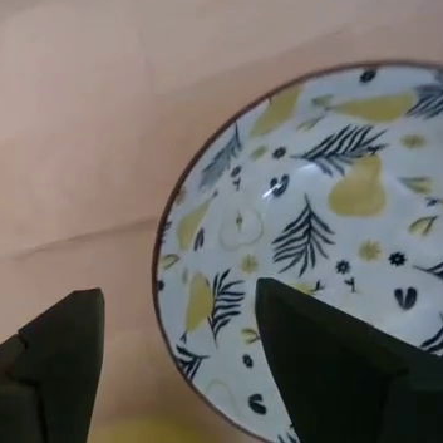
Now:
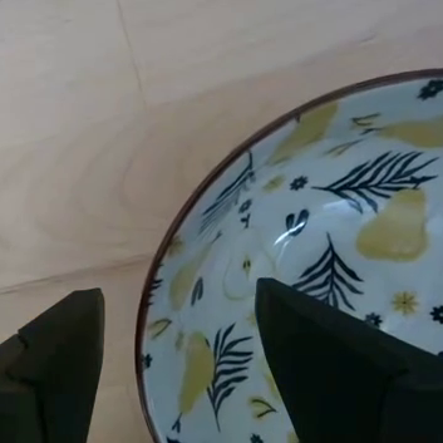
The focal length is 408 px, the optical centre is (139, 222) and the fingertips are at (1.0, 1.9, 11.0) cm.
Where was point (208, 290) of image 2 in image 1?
[207, 240]
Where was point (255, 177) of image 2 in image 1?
[242, 146]
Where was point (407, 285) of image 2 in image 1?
[369, 236]
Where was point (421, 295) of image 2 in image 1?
[381, 244]
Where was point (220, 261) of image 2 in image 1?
[217, 217]
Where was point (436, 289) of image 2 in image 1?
[392, 238]
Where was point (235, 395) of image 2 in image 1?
[230, 325]
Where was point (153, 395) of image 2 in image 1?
[165, 311]
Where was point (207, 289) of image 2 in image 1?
[207, 239]
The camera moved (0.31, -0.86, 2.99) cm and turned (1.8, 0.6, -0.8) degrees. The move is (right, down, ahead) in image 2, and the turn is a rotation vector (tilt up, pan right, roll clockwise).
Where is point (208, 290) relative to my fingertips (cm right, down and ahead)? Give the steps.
Match in image 1: (207, 240)
Lens distortion: small
With the camera's turn undone = (207, 240) rotated by (-1.8, -0.6, 0.8) degrees = (202, 254)
Parallax in y = 254 - 290 = -36 px
Pixels from centre = 254 - 222 = 32 px
Depth = (focal length * move down - pixels from centre * move ahead) / parallax = (408 * (-0.86) - 32 * 2.99) / (-36) = (-350.88 - 95.68) / (-36) = -446.56 / (-36) = 12.4 cm
Right of the camera = (x - centre x) * depth / focal length = (208 - 139) * 12.4 / 408 = 2.1 cm
Down from the camera = (y - centre y) * depth / focal length = (290 - 222) * 12.4 / 408 = 2.1 cm
Offset = (right, down, depth) - fingertips = (2.1, 2.1, 12.4) - (1.0, 1.9, 11.0) = (1.1, 0.2, 1.4) cm
If I closed now, would that point be between the fingertips? maybe
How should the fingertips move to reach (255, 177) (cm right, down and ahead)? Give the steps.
Match in image 1: (242, 146)
Lens distortion: small
With the camera's turn undone = (242, 146) rotated by (-1.8, -0.6, 0.8) degrees = (238, 161)
Parallax in x = 238 - 255 = -17 px
Pixels from centre = 238 - 139 = 99 px
Depth = (focal length * move right - pixels from centre * move ahead) / parallax = (408 * 0.31 - 99 * 2.99) / (-17) = (126.48 - 296.01) / (-17) = -169.53 / (-17) = 10.0 cm
Right of the camera = (x - centre x) * depth / focal length = (255 - 139) * 10.0 / 408 = 2.8 cm
Down from the camera = (y - centre y) * depth / focal length = (177 - 222) * 10.0 / 408 = -1.1 cm
Offset = (right, down, depth) - fingertips = (2.8, -1.1, 10.0) - (1.0, 1.9, 11.0) = (1.8, -3.0, -1.0) cm
If I closed now, would that point be between the fingertips? no
